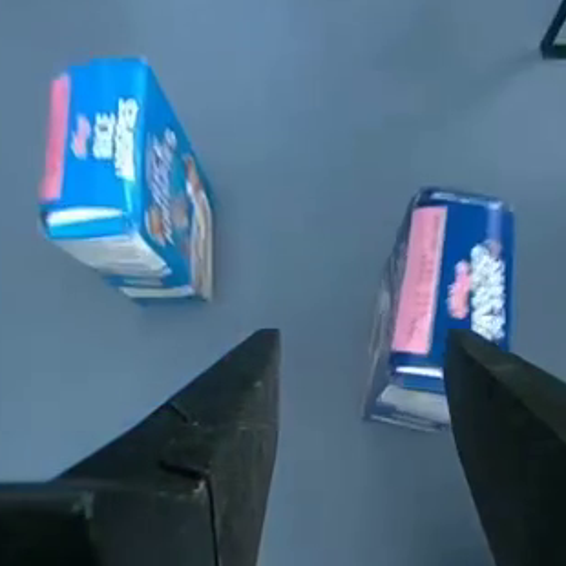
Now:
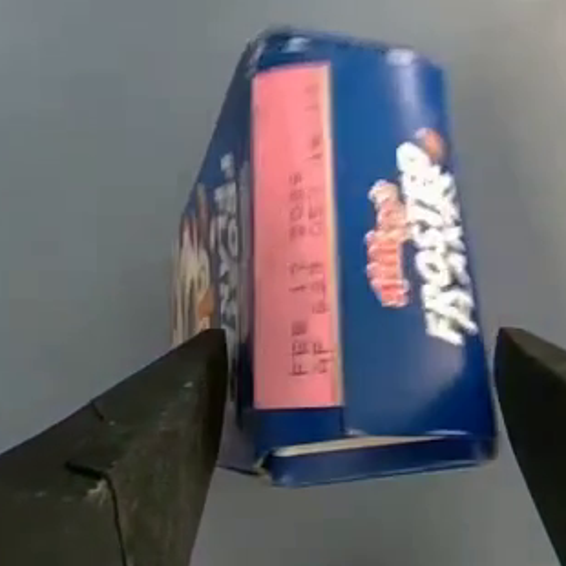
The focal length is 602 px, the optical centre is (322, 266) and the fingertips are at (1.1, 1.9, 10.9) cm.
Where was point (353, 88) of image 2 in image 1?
[457, 219]
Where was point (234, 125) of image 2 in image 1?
[405, 230]
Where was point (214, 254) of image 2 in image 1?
[392, 290]
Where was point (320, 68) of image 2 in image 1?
[442, 209]
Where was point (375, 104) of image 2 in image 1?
[468, 227]
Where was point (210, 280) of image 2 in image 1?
[390, 303]
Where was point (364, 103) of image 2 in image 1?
[462, 225]
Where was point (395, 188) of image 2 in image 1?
[467, 265]
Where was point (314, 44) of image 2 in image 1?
[446, 196]
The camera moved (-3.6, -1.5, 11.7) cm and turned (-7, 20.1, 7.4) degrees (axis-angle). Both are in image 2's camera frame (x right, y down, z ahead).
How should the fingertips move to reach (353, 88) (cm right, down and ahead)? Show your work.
Same point in image 1: (457, 219)
Lens distortion: small
Corrected for the turn = (457, 219) rotated by (7, -20.1, -7.4) degrees = (232, 141)
Shift in x = 232 − 353 = -121 px
Pixels from centre = 232 − 322 = -90 px
Depth = (focal length × move right − pixels from centre × move ahead) ÷ shift = (602 × (-3.6) − (-90) × 11.7) ÷ (-121) = (-2167.2 − (-1053)) ÷ (-121) = -1114.2 ÷ (-121) = 9.2 cm
Right of the camera = (x − centre x) × depth ÷ focal length = (353 − 322) × 9.2 ÷ 602 = 0.5 cm
Down from the camera = (y − centre y) × depth ÷ focal length = (88 − 266) × 9.2 ÷ 602 = -2.7 cm
Offset = (right, down, depth) − fingertips = (0.5, -2.7, 9.2) − (1.1, 1.9, 10.9) = (-0.6, -4.6, -1.7) cm
Between the fingers? no
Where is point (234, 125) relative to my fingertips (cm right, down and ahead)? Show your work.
Same point in image 1: (405, 230)
Lens distortion: small
Corrected for the turn = (405, 230) rotated by (7, -20.1, -7.4) degrees = (181, 157)
Shift in x = 181 − 234 = -53 px
Pixels from centre = 181 − 322 = -141 px
Depth = (focal length × move right − pixels from centre × move ahead) ÷ shift = (602 × (-3.6) − (-141) × 11.7) ÷ (-53) = (-2167.2 − (-1649.7)) ÷ (-53) = -517.5 ÷ (-53) = 9.8 cm
Right of the camera = (x − centre x) × depth ÷ focal length = (234 − 322) × 9.8 ÷ 602 = -1.4 cm
Down from the camera = (y − centre y) × depth ÷ focal length = (125 − 266) × 9.8 ÷ 602 = -2.3 cm
Offset = (right, down, depth) − fingertips = (-1.4, -2.3, 9.8) − (1.1, 1.9, 10.9) = (-2.5, -4.2, -1.1) cm
Between the fingers? no
